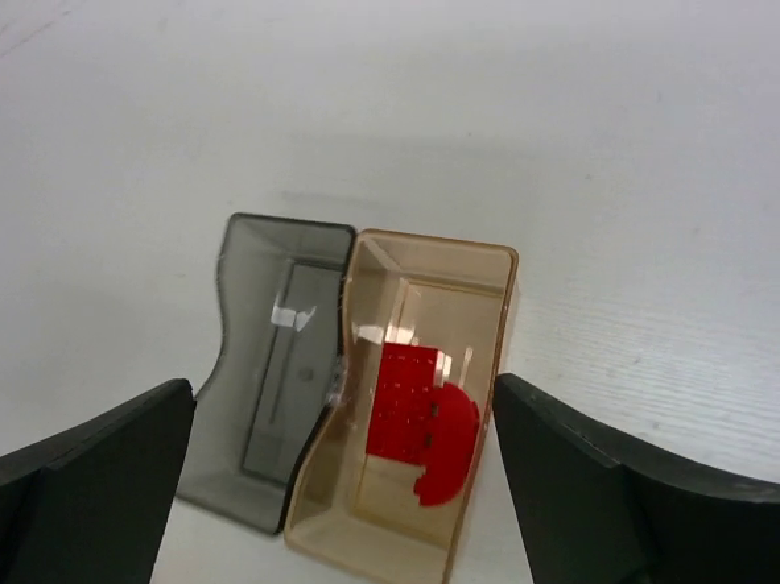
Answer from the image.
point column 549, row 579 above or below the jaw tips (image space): below
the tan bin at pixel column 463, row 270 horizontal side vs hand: right
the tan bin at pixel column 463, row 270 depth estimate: 26.5 cm
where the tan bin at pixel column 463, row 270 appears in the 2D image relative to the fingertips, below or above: above
